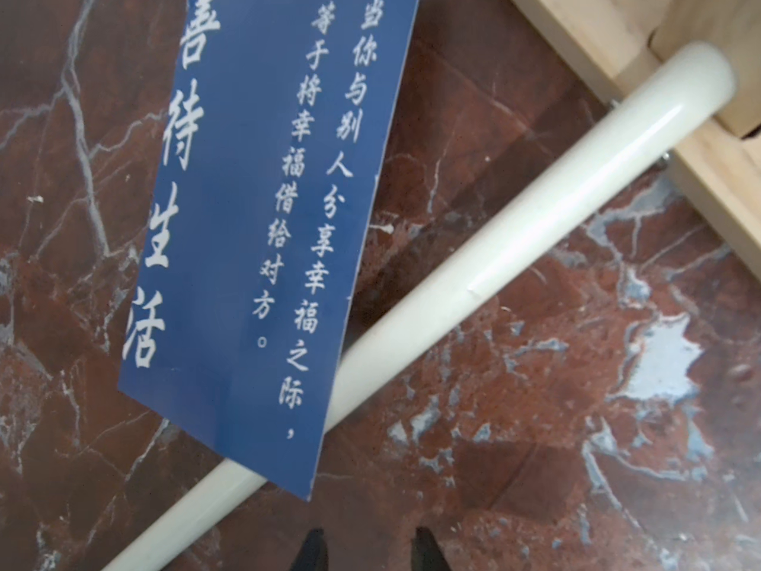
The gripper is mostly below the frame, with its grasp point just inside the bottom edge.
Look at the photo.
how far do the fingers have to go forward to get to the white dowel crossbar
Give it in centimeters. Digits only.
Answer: 2.4
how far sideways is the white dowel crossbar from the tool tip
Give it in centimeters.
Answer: right by 6.1
